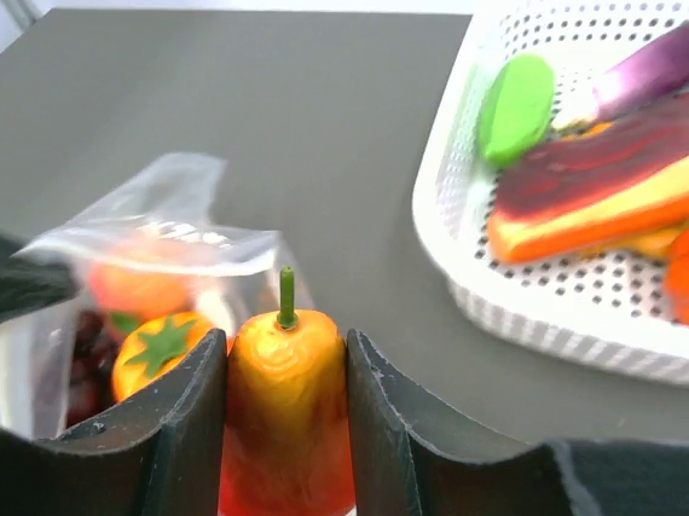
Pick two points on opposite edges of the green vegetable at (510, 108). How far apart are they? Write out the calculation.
Real size ~ 5.0 cm
Opposite edges: (486, 96), (546, 126)
Size in pixels = sqrt((546 - 486)**2 + (126 - 96)**2) = 67 px
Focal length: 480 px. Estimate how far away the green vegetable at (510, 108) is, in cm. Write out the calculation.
Depth = focal length * real size / size in pixels = 480 * 5.0 / 67 = 35.8 cm
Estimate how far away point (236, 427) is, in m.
0.130
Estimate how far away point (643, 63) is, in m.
0.350
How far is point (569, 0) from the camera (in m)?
0.400
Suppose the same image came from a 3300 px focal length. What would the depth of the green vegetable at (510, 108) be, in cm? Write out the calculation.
Depth = focal length * real size / size in pixels = 3300 * 5.0 / 67 = 246.3 cm
